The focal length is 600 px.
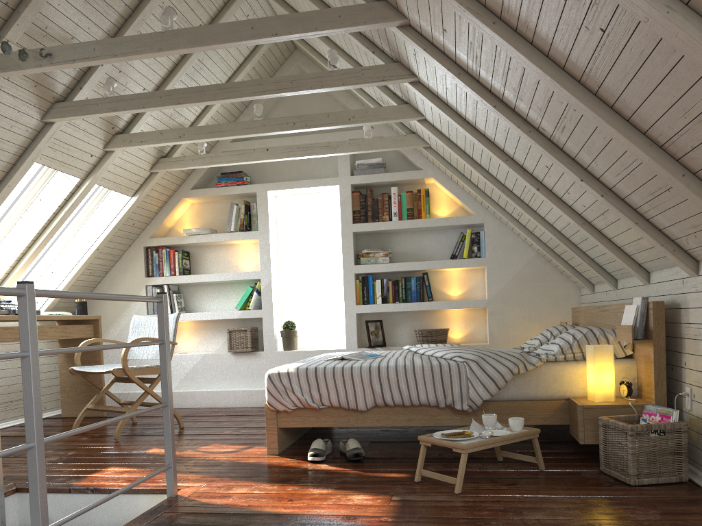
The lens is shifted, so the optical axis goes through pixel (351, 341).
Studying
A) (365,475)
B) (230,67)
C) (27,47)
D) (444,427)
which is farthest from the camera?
(230,67)

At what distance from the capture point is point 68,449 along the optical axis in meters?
3.50

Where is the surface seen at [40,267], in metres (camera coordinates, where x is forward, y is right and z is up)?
(4.77, -2.46, 0.58)

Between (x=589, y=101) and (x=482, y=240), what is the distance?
293 centimetres

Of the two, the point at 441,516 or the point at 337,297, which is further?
the point at 337,297

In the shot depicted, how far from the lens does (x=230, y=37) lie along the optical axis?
8.36ft

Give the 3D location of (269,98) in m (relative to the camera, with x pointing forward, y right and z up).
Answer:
(4.97, -0.67, 2.00)

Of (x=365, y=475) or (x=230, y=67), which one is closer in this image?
(x=365, y=475)

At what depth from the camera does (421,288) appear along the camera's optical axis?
479cm

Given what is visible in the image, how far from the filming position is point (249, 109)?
4958 mm

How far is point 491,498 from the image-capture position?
2.23m

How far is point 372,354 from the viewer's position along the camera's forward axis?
3.45 m

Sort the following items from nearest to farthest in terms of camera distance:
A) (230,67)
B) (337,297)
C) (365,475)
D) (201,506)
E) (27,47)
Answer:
(201,506)
(365,475)
(27,47)
(230,67)
(337,297)

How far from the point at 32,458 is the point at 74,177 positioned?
2.93 m

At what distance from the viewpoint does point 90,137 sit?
3.79 metres

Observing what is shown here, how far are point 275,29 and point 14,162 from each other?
1.90 meters

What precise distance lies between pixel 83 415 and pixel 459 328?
9.47 ft

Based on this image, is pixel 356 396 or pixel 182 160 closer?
pixel 356 396

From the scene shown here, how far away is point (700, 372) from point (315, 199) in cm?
351

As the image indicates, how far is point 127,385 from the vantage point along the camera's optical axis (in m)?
5.25

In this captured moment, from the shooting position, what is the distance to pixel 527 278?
462cm

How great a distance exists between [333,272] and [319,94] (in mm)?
1489

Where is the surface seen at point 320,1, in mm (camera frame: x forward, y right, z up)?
(3126, -158, 1762)
